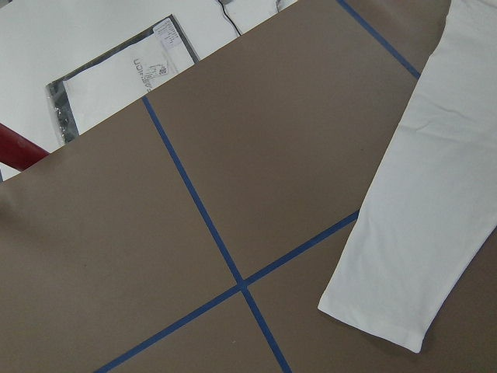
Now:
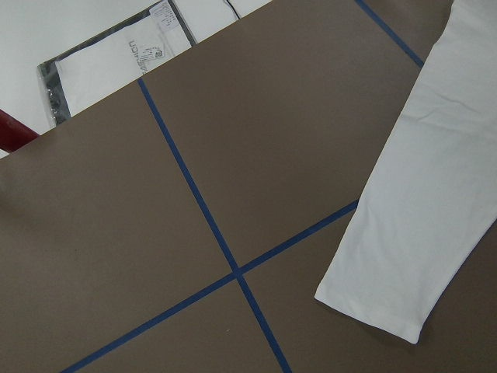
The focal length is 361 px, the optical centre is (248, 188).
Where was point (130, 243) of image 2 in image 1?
[138, 257]
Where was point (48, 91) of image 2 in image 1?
[57, 109]
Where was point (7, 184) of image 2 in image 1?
[18, 202]
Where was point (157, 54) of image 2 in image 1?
[161, 72]
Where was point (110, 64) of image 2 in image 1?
[116, 82]
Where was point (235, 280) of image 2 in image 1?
[240, 292]
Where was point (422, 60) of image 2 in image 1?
[418, 71]
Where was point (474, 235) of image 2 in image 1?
[474, 243]
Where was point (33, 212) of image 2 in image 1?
[44, 229]
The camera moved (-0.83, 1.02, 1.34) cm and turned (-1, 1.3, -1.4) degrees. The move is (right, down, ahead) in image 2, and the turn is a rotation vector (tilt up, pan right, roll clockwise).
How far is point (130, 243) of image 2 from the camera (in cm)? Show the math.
In image 1: (138, 257)
Lens distortion: small
With the camera's turn undone = (138, 257) rotated by (1, -1.3, 1.4) degrees = (128, 248)
Parallax in y = 248 - 243 = 5 px, too small to triangulate
Depth ≈ 54.8 cm
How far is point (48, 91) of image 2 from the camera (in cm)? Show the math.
In image 1: (57, 109)
Lens distortion: small
With the camera's turn undone = (57, 109) rotated by (1, -1.3, 1.4) degrees = (48, 97)
Parallax in y = 97 - 91 = 6 px, too small to triangulate
Depth ≈ 77.9 cm
